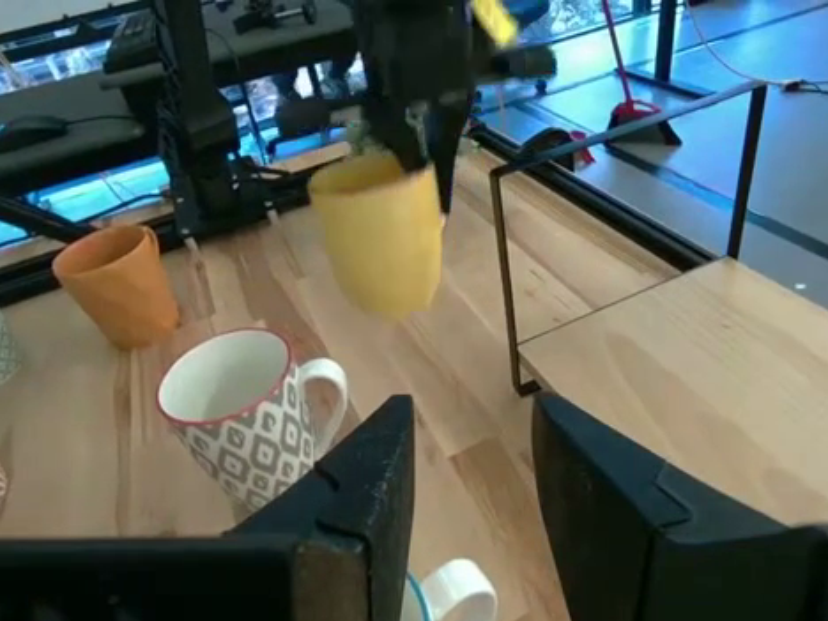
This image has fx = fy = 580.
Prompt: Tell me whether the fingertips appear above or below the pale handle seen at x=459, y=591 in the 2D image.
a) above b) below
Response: a

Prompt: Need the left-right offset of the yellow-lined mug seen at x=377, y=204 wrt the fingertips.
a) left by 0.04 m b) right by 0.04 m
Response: a

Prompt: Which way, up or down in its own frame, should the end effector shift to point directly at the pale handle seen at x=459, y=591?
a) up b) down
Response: b

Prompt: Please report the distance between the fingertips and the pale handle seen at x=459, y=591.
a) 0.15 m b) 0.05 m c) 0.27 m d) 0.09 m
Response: a

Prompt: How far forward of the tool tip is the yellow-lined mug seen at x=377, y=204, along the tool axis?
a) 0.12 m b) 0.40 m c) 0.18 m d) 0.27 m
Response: d

